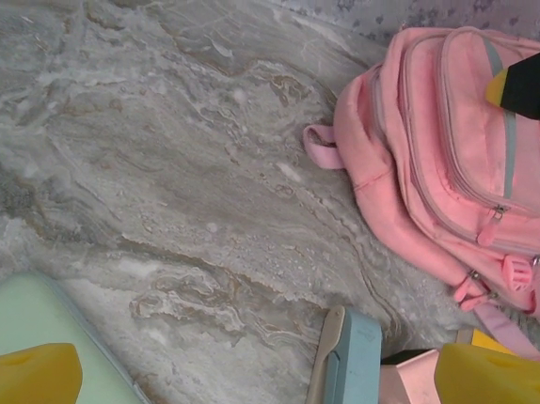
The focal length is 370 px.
Which way should I slide the picture under the crop box to centre the mint green case at column 26, row 312, left or right? Right.
Which way, left or right, should the robot turn its wrist to bring the mint green case at column 26, row 312 to the middle of the picture? Left.
